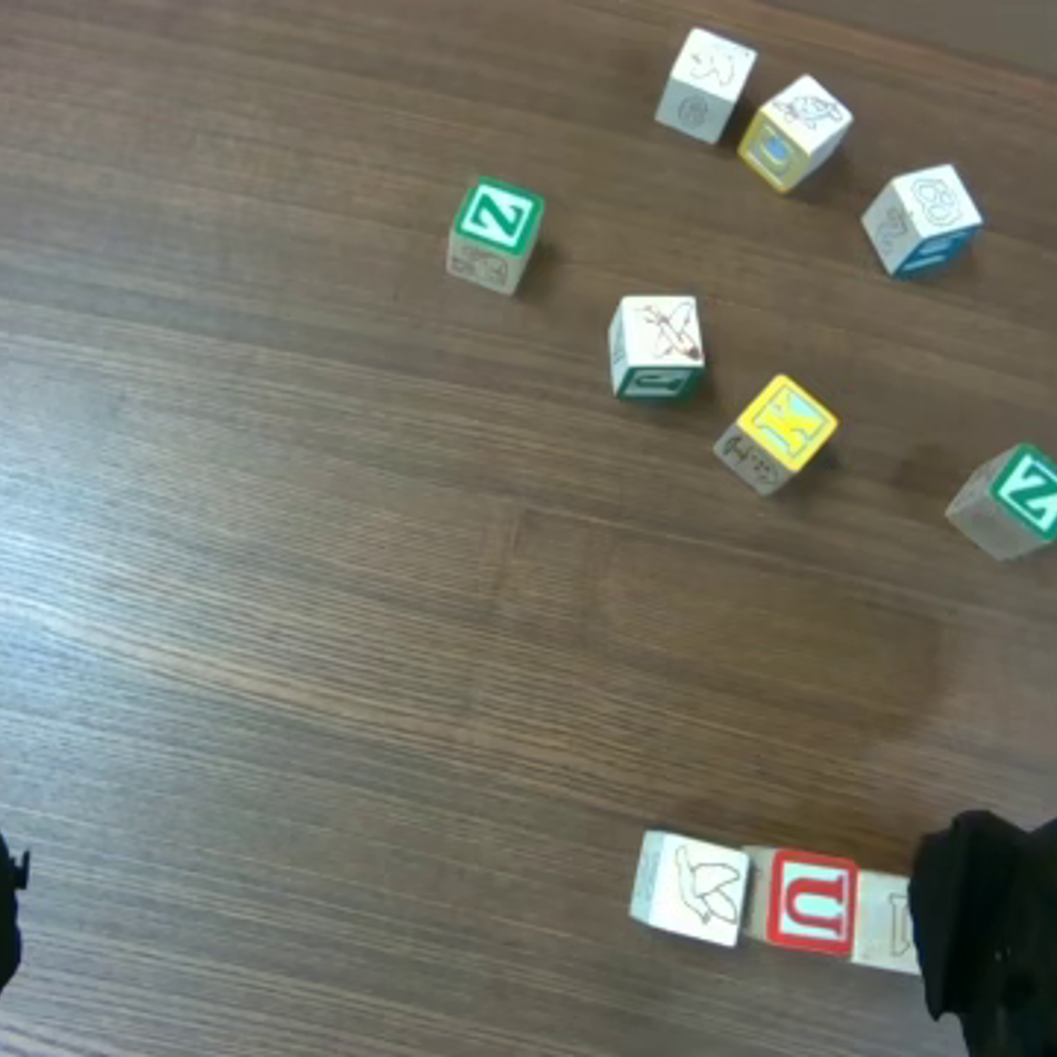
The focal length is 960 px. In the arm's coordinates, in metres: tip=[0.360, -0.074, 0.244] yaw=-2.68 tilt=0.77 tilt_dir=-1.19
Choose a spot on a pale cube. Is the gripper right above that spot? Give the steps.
Pale cube: pixel (709, 71)
Going straight down, the gripper lands at: (421, 847)
Error right in the image ≈ 0.115 m
Error up in the image ≈ 0.317 m
Image right, in the arm's axes = (cos(yaw), sin(yaw)) = (cos(-2.68), sin(-2.68)) = (-0.895, -0.445)
Image up, in the arm's axes = (-sin(yaw), cos(yaw)) = (0.445, -0.895)
Move = error right × image right + error up × image up = 0.115 × (-0.895, -0.445) + 0.317 × (0.445, -0.895) = (0.038, -0.335) m
New position = tip + move = (0.360, -0.074) + (0.038, -0.335) = (0.398, -0.409) m
Length of the move = √(0.038² + (-0.335)²) = 0.337 m
Lined up (within 0.02 m)? 0.337 ≥ 0.02, so no
